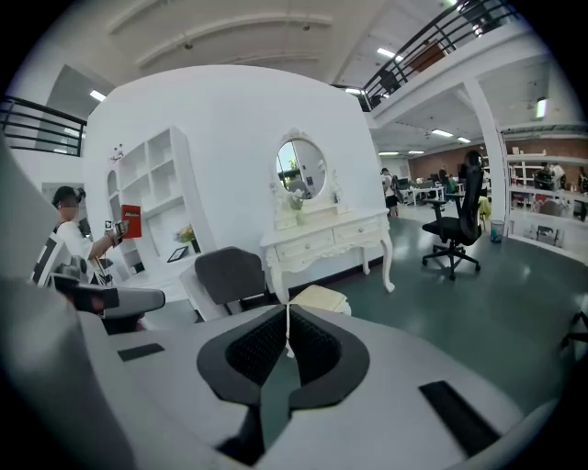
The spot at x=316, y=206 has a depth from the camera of 122cm.
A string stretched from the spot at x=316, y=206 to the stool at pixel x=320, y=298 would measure 79cm.
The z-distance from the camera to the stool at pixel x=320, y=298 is 72cm.
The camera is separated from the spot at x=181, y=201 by 98cm.
